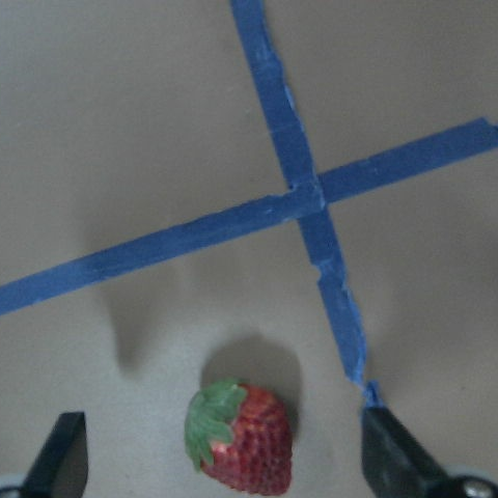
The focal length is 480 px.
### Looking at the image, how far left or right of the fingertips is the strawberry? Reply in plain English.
To be in line with the strawberry, the fingertips should slide 4 millimetres to the right.

